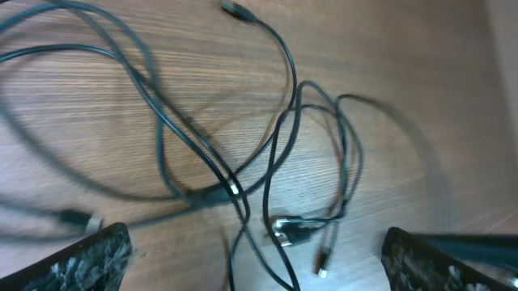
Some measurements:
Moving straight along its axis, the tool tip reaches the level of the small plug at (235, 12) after 20.1 cm.
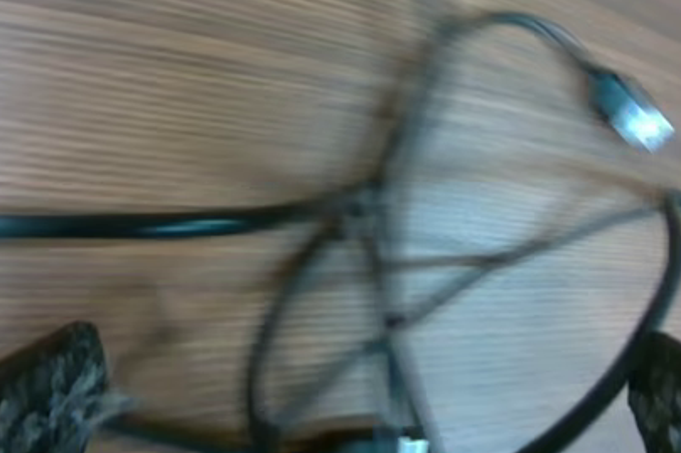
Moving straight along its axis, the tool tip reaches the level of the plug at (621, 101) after 11.6 cm.
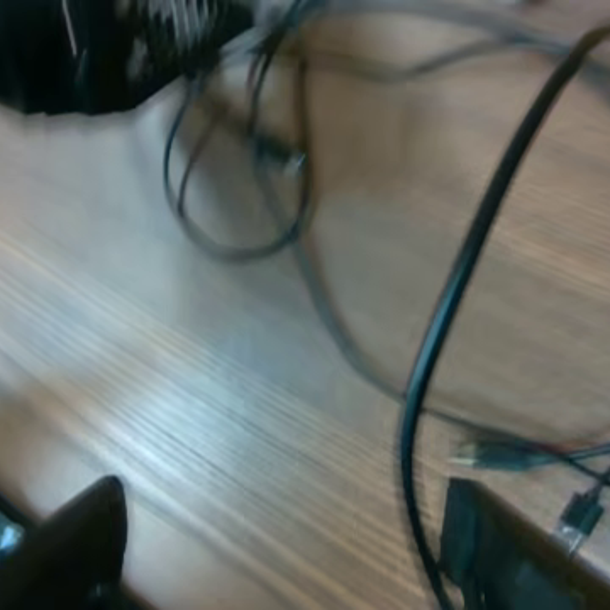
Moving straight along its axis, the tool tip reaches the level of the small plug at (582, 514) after 13.5 cm.
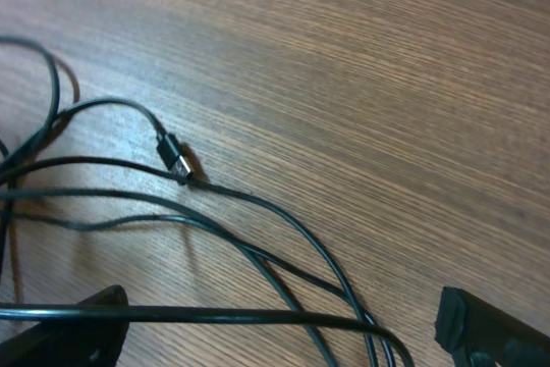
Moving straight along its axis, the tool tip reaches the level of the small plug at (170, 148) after 10.8 cm.
